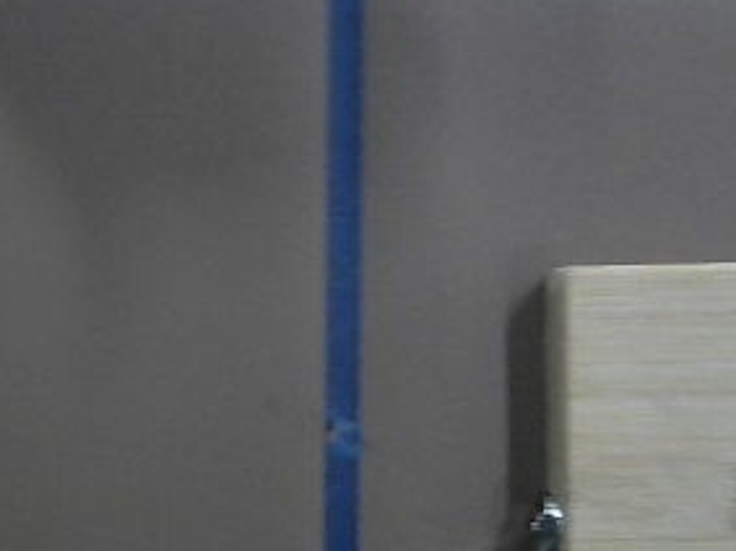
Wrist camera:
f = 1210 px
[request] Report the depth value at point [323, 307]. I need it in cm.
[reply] About 33.7 centimeters
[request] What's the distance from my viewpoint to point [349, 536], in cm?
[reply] About 33.4 centimeters
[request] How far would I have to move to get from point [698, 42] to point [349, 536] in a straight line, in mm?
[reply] About 167 millimeters
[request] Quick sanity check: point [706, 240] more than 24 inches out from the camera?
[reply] Nope
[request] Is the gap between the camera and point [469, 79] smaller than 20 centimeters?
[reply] Nope
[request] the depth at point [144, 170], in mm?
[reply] About 333 millimeters
